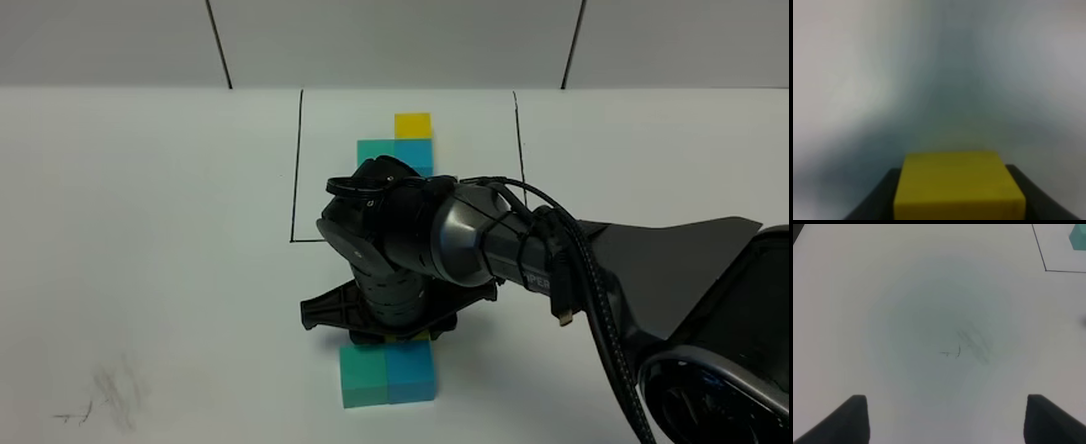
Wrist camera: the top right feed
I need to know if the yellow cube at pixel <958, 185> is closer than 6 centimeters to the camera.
no

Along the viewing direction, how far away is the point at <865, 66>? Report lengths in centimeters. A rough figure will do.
roughly 12 centimeters

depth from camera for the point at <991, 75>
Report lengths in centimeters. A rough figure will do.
roughly 12 centimeters

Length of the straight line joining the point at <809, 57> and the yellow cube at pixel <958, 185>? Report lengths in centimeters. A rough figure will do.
roughly 8 centimeters

